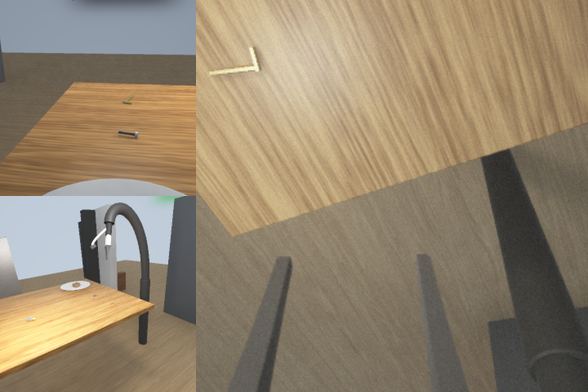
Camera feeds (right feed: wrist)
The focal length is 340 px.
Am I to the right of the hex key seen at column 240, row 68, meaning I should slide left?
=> Yes.
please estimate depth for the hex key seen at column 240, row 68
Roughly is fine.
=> 355 mm.
